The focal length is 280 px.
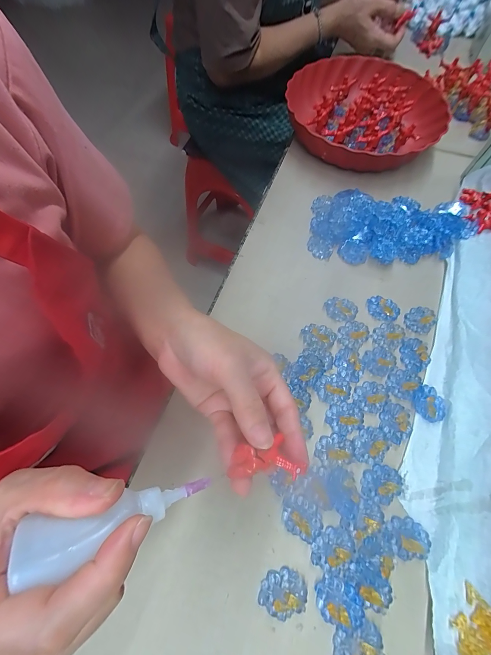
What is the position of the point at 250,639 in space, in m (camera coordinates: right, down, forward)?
(0.004, 0.244, 0.221)

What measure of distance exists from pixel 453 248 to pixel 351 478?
0.315m

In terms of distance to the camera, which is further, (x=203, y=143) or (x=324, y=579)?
(x=203, y=143)

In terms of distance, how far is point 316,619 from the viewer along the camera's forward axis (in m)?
0.225

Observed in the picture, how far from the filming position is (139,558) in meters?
0.242

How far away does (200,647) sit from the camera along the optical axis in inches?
8.63

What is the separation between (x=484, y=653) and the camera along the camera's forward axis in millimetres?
206

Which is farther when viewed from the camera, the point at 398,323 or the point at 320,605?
the point at 398,323

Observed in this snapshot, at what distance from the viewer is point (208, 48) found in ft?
1.722

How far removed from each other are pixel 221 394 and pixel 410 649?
247 mm

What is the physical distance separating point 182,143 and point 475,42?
4.208ft

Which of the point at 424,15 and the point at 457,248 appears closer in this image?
the point at 457,248

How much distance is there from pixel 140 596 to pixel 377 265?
1.363 ft

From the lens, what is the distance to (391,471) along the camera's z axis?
0.266 metres

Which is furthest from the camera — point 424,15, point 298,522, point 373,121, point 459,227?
point 424,15

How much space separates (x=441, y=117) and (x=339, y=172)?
17.4 centimetres

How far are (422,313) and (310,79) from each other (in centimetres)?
43.2

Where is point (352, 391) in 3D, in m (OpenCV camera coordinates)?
(0.112, 0.067, 0.296)

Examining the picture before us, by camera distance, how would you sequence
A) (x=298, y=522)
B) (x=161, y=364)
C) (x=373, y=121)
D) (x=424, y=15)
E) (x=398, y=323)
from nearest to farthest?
1. (x=161, y=364)
2. (x=298, y=522)
3. (x=398, y=323)
4. (x=373, y=121)
5. (x=424, y=15)

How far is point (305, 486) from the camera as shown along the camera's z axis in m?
0.263

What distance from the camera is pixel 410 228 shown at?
0.366m

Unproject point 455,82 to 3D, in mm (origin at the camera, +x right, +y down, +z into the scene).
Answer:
(344, -401, 462)

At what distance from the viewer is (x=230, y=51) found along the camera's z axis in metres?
0.489
